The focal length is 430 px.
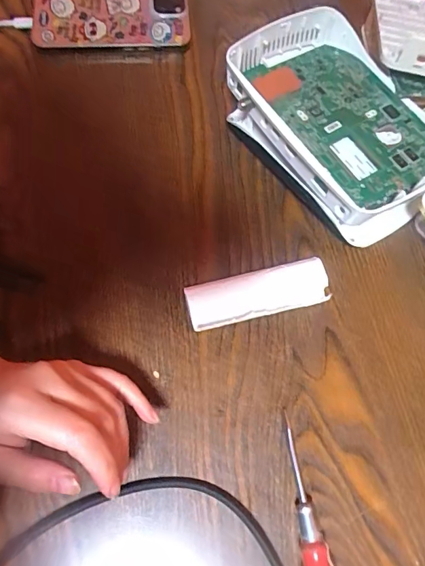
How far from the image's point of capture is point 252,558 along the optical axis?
0.268 m

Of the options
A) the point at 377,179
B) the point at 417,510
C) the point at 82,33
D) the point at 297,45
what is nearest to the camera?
the point at 417,510

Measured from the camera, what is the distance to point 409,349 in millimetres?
313

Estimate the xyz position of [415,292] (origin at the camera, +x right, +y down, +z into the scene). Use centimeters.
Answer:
(15.5, 0.7, 32.8)

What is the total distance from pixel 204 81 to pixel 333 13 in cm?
12.5

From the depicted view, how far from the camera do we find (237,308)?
308mm

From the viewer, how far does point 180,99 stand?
0.399 m

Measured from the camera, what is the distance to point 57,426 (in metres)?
0.213

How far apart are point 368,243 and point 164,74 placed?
244 millimetres

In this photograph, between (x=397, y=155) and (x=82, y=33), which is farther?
(x=82, y=33)

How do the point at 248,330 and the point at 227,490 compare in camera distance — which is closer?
the point at 227,490

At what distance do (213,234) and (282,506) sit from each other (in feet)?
0.657

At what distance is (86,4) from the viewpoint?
1.383ft

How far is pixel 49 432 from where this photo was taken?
0.212 m

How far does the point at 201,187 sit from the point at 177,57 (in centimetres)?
12.9

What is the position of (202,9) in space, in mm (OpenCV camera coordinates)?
(-11, -308, 479)

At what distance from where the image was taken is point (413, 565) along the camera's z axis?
0.271 metres

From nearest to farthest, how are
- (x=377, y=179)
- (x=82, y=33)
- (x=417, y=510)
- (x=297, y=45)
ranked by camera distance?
(x=417, y=510), (x=377, y=179), (x=297, y=45), (x=82, y=33)

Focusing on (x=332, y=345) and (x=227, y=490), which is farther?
(x=332, y=345)

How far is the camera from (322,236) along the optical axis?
13.41 inches

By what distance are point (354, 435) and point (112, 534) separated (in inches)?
6.63

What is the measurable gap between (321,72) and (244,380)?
25.5 centimetres

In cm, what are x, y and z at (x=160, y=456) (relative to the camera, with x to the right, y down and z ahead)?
(-3.4, 11.5, 28.8)
